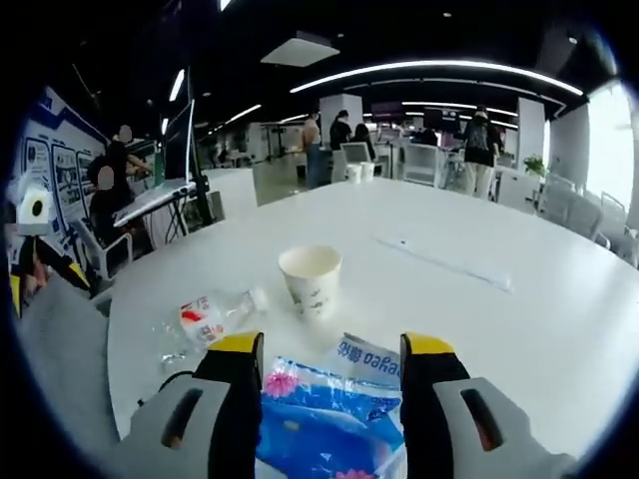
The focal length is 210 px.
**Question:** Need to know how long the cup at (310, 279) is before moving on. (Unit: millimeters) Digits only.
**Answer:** 94

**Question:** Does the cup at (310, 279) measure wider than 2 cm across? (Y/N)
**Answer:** Y.

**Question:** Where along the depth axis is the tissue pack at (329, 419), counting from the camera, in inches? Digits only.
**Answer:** 4.5

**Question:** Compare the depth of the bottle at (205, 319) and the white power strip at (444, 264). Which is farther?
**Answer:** white power strip

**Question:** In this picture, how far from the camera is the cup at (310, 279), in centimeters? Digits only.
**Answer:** 21.5

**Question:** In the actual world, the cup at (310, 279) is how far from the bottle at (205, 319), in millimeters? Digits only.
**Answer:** 132

